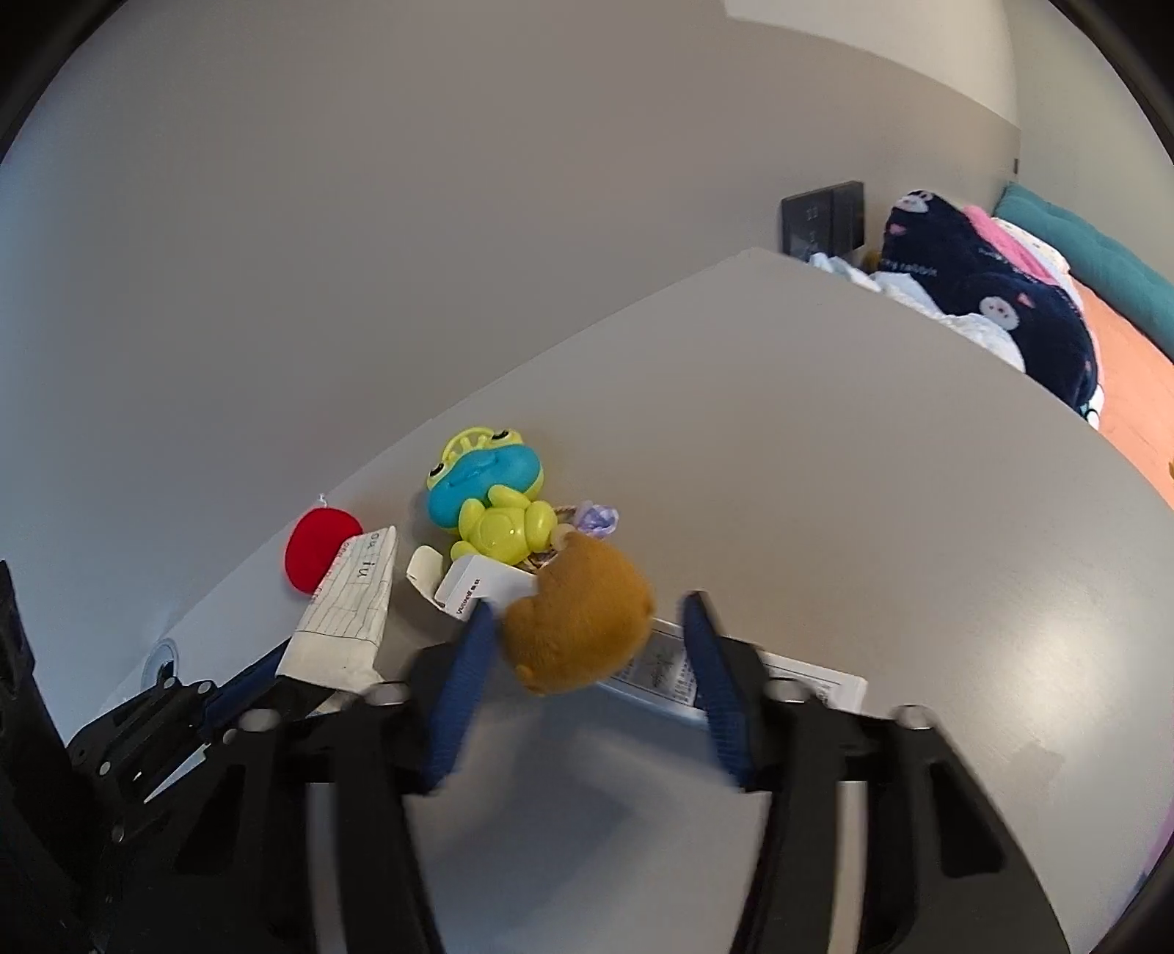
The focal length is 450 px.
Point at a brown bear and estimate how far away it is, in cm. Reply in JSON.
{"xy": [580, 624], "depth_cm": 10.3}
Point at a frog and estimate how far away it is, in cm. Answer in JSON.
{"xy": [497, 496], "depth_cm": 17.6}
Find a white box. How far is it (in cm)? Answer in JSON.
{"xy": [660, 668], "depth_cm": 12.5}
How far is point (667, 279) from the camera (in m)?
0.303
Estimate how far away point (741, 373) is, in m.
0.232
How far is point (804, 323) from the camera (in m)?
0.251
